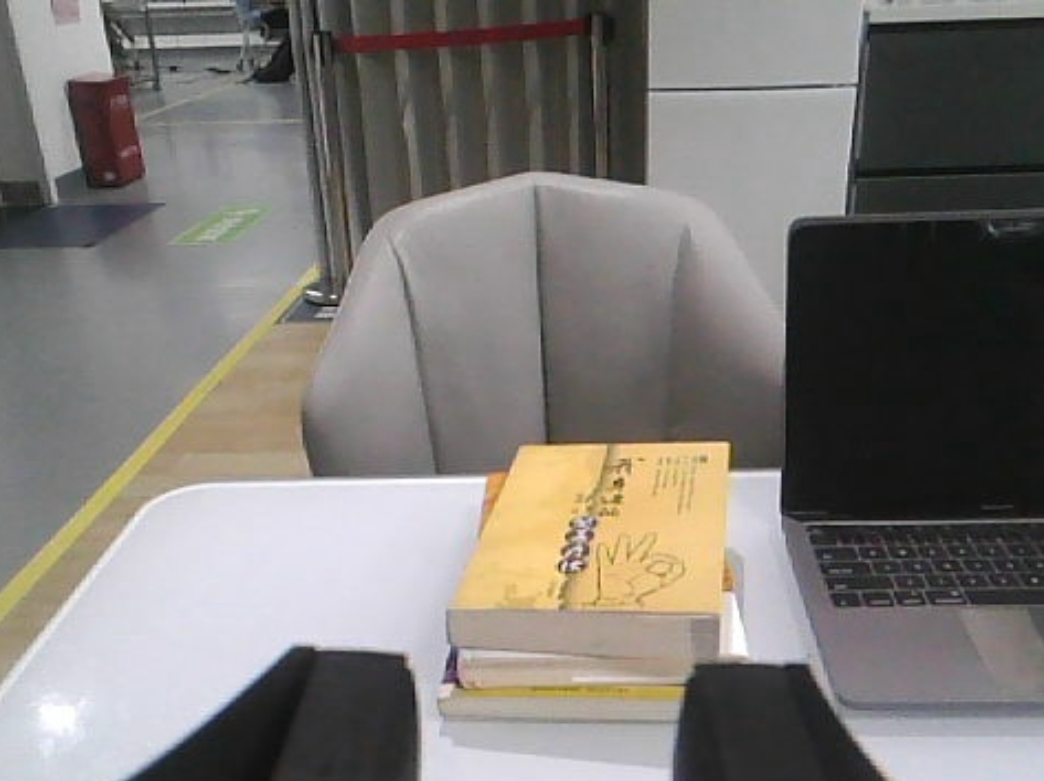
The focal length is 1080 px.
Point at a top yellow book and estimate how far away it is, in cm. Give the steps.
Location: (601, 550)
Edge pixels: (479, 539), (721, 552)
Span in pixels = √((721 - 479)² + (552 - 539)²) = 242 px
Physical span ≈ 14.3 cm
Distance = focal length · physical span / span in pixels = 1080 · 14.3 / 242 = 63.8 cm
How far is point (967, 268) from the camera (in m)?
0.71
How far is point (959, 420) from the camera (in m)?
0.74
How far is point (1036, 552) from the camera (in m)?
0.71
